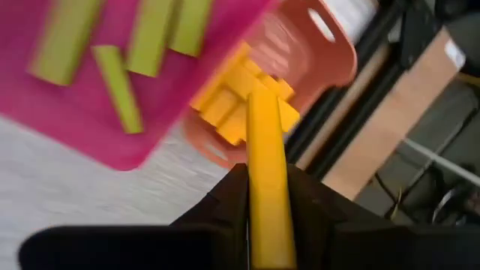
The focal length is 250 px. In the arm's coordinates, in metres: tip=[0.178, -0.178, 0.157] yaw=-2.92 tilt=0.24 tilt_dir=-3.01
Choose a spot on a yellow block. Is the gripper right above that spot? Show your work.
Yellow block: at (267, 180)
Going straight down, the gripper lands at: (216, 104)
Error right in the image ≈ -0.007 m (as if seen from straight overhead; perspective puts the point's pixel right of the landing spot)
Error up in the image ≈ 0.014 m (as if seen from straight overhead; perspective puts the point's pixel below the landing spot)
Image right, in the arm's axes = (cos(yaw), sin(yaw)) = (cos(-2.92), sin(-2.92)) = (-0.976, -0.220)
Image up, in the arm's axes = (-sin(yaw), cos(yaw)) = (0.220, -0.976)
Move = error right × image right + error up × image up = -0.007 × (-0.976, -0.220) + 0.014 × (0.220, -0.976) = (0.010, -0.012) m
Goal = tip + move = (0.178, -0.178) + (0.010, -0.012) = (0.188, -0.190) m
Length of the move = √(0.010² + (-0.012)²) = 0.016 m
Lined up (within 0.02 m)? 0.016 < 0.02, so yes
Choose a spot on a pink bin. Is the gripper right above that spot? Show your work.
Pink bin: at (90, 135)
Going straight down, the gripper lands at: (216, 104)
Error right in the image ≈ -0.109 m
Error up in the image ≈ -0.020 m
Image right, in the arm's axes = (cos(yaw), sin(yaw)) = (cos(-2.92), sin(-2.92)) = (-0.976, -0.220)
Image up, in the arm's axes = (-sin(yaw), cos(yaw)) = (0.220, -0.976)
Move = error right × image right + error up × image up = -0.109 × (-0.976, -0.220) + (-0.020) × (0.220, -0.976) = (0.102, 0.043) m
Goal = tip + move = (0.178, -0.178) + (0.102, 0.043) = (0.280, -0.135) m
Length of the move = √(0.102² + 0.043²) = 0.111 m
Lined up (within 0.02 m)? 0.111 ≥ 0.02, so no
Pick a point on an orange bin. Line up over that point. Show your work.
Orange bin: at (315, 52)
Going straight down, the gripper lands at: (216, 104)
Error right in the image ≈ 0.108 m
Error up in the image ≈ 0.043 m
Image right, in the arm's axes = (cos(yaw), sin(yaw)) = (cos(-2.92), sin(-2.92)) = (-0.976, -0.220)
Image up, in the arm's axes = (-sin(yaw), cos(yaw)) = (0.220, -0.976)
Move = error right × image right + error up × image up = 0.108 × (-0.976, -0.220) + 0.043 × (0.220, -0.976) = (-0.096, -0.066) m
Goal = tip + move = (0.178, -0.178) + (-0.096, -0.066) = (0.082, -0.244) m
Length of the move = √((-0.096)² + (-0.066)²) = 0.116 m
Lined up before the move (within 0.02 m)? 0.116 ≥ 0.02, so no
